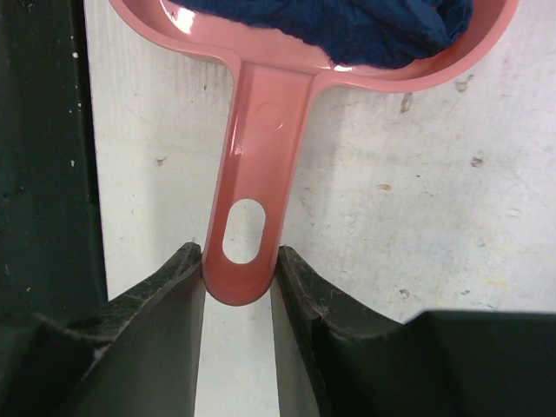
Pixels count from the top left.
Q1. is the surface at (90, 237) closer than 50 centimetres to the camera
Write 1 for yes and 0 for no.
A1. 1

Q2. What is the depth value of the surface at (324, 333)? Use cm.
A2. 6.7 centimetres

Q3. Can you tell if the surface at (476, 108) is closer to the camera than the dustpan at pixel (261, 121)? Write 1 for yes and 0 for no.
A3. 0

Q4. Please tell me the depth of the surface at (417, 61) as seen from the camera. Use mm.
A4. 134 millimetres

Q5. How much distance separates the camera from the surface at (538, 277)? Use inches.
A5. 8.0 inches

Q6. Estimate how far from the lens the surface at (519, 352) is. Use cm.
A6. 3.4 centimetres

